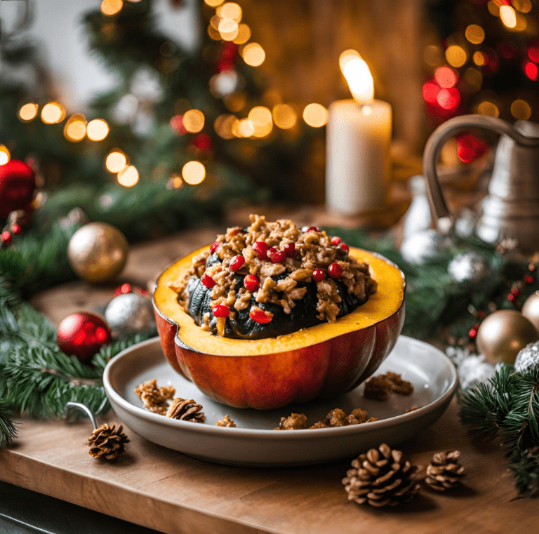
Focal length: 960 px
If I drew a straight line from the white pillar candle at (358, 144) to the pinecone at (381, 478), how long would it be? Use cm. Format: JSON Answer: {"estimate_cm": 52.9}
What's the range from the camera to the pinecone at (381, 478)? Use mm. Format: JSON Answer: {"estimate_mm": 525}
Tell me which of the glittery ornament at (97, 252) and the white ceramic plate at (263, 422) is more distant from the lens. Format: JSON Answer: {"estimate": "glittery ornament"}
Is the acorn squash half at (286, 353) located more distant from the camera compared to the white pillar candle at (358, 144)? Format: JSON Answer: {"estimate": false}
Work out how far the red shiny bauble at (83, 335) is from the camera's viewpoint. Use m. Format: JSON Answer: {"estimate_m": 0.686}
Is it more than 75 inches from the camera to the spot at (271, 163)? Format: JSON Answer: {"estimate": false}
